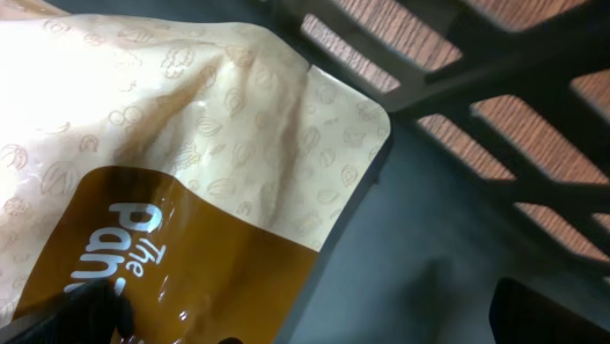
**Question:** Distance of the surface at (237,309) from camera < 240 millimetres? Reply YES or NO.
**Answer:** YES

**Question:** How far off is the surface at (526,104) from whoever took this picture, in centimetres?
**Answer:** about 6.9 centimetres

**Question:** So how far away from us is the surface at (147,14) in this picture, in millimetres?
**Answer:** about 105 millimetres

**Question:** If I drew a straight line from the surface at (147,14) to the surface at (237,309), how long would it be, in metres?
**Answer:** about 0.085 metres

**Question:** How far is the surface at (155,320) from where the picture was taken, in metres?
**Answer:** about 0.092 metres

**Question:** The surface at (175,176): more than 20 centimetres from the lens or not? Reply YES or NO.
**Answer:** NO

